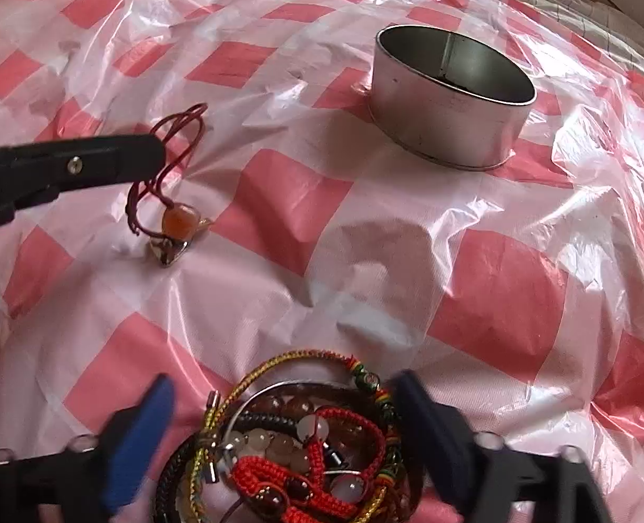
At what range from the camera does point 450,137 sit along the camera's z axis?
0.495 feet

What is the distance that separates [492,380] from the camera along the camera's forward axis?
0.359 ft

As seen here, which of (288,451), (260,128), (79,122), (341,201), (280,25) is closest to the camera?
(288,451)

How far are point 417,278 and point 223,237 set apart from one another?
0.090m

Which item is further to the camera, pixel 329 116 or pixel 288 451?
pixel 329 116

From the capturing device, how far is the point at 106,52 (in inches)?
8.24

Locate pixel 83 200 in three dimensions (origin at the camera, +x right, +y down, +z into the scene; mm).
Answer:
(-144, -42, 156)

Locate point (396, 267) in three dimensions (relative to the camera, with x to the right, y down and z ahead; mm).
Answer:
(30, 2, 130)

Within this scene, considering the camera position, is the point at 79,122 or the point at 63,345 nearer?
the point at 63,345

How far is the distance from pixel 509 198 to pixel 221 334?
0.504 feet

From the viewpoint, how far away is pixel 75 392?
0.311 ft

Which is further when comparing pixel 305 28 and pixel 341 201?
pixel 305 28

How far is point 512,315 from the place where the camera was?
0.385 ft

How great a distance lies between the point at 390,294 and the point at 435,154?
0.088 meters

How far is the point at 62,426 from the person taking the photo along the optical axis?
0.281ft

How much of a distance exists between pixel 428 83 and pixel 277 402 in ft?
0.504

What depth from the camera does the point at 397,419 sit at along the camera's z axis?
0.097m

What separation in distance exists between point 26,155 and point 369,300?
0.133 meters

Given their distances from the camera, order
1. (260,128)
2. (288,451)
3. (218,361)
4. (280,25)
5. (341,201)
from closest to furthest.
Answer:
(288,451), (218,361), (341,201), (260,128), (280,25)

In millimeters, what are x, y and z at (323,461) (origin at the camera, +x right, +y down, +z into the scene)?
(2, 59, 84)

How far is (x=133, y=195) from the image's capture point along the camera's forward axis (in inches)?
4.56

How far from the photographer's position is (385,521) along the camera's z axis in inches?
2.99

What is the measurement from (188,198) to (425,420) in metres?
0.154
